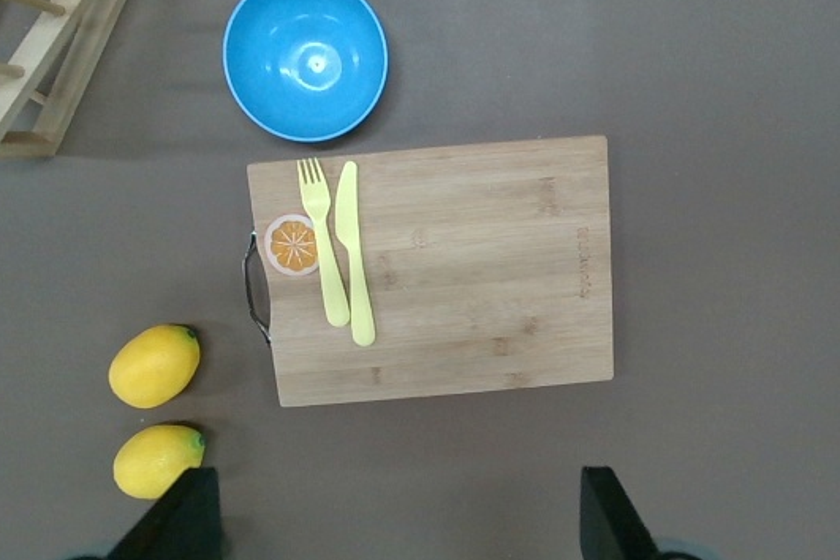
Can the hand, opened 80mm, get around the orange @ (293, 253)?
yes
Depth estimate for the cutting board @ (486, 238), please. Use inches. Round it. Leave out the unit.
22
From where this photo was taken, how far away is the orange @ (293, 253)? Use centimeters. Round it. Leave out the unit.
56
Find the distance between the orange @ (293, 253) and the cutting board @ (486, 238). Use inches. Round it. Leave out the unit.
7
